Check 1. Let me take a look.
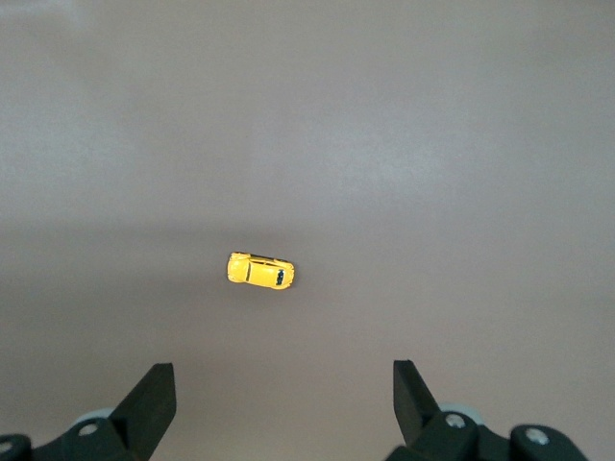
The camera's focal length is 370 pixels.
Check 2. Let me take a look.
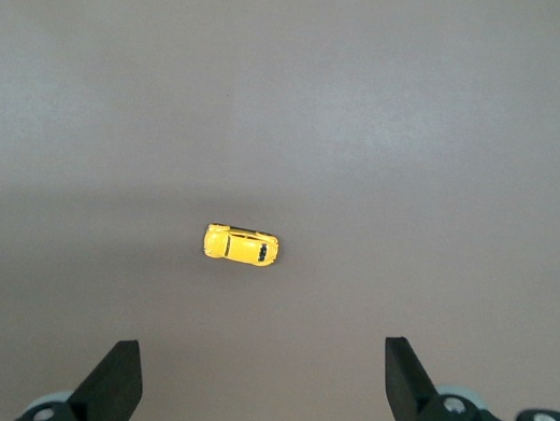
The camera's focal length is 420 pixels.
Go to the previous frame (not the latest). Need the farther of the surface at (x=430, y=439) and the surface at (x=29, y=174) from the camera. surface at (x=29, y=174)
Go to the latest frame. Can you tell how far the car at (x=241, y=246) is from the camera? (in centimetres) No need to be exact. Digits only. 58
